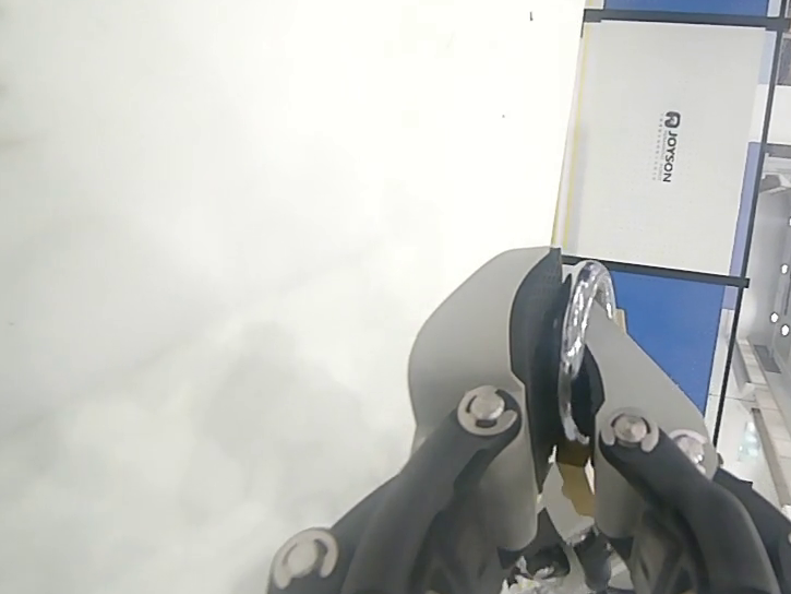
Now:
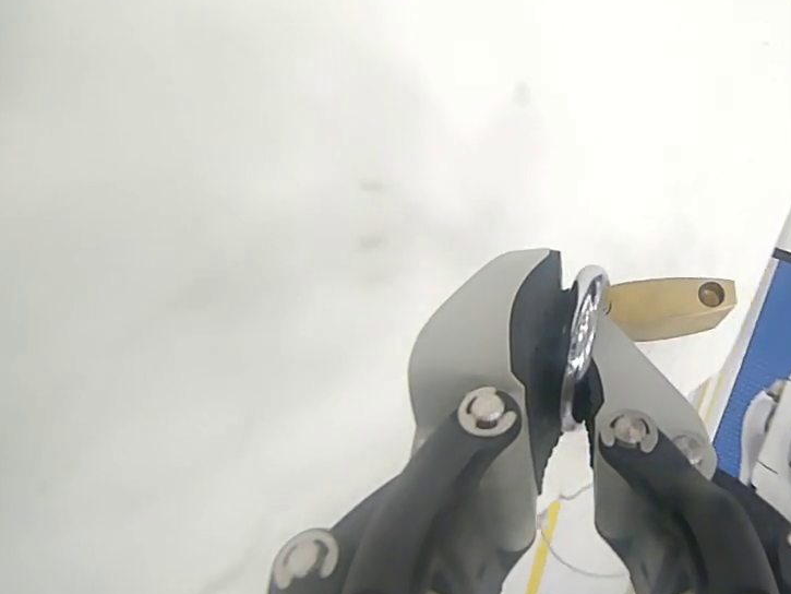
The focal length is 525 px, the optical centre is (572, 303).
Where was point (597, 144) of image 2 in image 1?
[301, 36]
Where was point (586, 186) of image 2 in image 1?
[298, 85]
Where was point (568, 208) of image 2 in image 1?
[280, 106]
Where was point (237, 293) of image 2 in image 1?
out of view
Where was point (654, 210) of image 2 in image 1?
[398, 139]
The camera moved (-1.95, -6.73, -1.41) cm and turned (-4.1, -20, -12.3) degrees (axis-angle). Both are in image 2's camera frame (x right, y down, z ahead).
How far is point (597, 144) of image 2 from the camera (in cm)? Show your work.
Same point in image 1: (301, 36)
Lens distortion: small
Without the rotation = (301, 36) rotated by (4.1, 20, 12.3) degrees = (559, -17)
Disparity in y = -17 − 144 = -161 px
Pixels from centre = -17 − 303 = -320 px
Depth = (focal length × move down − pixels from centre × move ahead) / disparity = (525 × (-6.73) − (-320) × (-1.41)) / (-161) = (-3533.25 − 451.2) / (-161) = -3984.45 / (-161) = 24.7 cm
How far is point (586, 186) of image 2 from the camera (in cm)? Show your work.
Same point in image 1: (298, 85)
Lens distortion: small
Without the rotation = (298, 85) rotated by (4.1, 20, 12.3) degrees = (547, 31)
Disparity in y = 31 − 186 = -155 px
Pixels from centre = 31 − 303 = -272 px
Depth = (focal length × move down − pixels from centre × move ahead) / disparity = (525 × (-6.73) − (-272) × (-1.41)) / (-155) = (-3533.25 − 383.52) / (-155) = -3916.77 / (-155) = 25.3 cm
